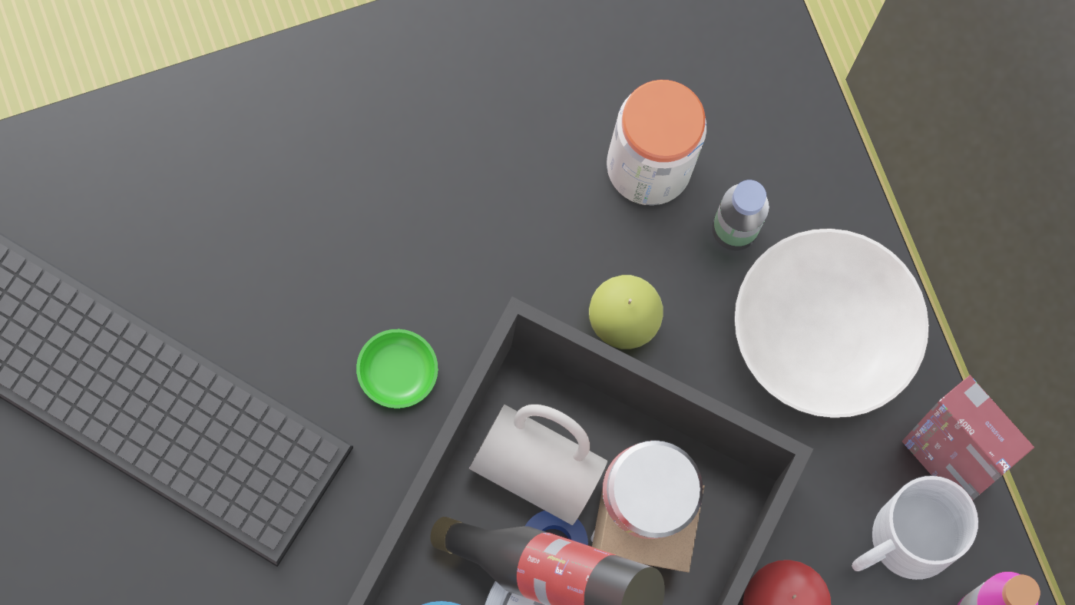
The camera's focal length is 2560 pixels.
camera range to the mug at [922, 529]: 2.37 m.
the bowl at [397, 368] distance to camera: 2.38 m.
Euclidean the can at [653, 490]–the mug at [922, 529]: 0.29 m.
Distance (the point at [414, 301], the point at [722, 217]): 0.30 m.
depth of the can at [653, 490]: 2.24 m.
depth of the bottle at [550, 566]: 2.19 m.
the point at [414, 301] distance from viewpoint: 2.40 m.
